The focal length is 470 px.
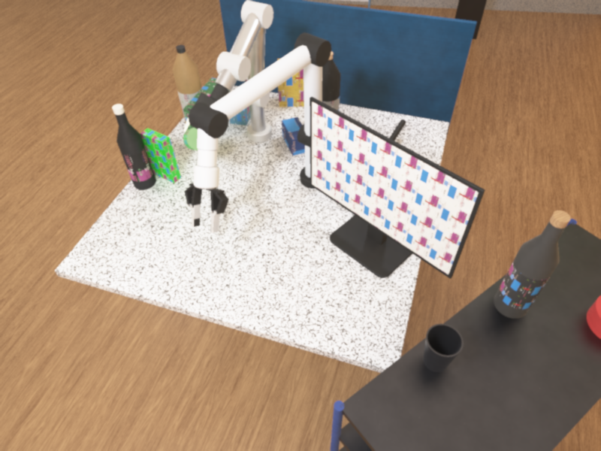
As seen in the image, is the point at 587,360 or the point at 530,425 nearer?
the point at 530,425

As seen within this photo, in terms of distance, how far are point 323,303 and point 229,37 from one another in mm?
1343

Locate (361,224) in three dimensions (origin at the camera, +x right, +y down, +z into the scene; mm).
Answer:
(188, -3, 1432)

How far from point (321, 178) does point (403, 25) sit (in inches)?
30.88

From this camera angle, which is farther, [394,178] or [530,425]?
[394,178]

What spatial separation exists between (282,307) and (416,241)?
39.7 cm

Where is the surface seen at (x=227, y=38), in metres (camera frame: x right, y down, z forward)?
(-0.321, -0.818, 2.044)

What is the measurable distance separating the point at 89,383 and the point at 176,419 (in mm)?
397

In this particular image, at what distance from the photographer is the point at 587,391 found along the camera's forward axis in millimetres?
949

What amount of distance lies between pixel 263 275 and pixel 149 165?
0.554 m

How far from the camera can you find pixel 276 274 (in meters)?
1.324

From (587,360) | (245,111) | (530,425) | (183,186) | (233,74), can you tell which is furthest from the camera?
(245,111)

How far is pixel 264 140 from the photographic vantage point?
1.722 m

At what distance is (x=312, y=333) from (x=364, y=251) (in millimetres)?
303

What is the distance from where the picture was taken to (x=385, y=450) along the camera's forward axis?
2.893 ft

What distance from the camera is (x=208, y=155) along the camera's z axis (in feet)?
3.819

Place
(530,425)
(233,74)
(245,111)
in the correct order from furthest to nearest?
(245,111), (233,74), (530,425)

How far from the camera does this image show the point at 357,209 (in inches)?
52.84

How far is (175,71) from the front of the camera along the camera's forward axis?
5.307 ft

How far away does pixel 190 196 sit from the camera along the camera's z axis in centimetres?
124.4

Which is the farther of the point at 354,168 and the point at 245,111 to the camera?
the point at 245,111

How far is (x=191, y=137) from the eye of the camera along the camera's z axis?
50.76 inches

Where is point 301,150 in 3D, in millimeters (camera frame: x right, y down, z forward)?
(4, -267, 1667)
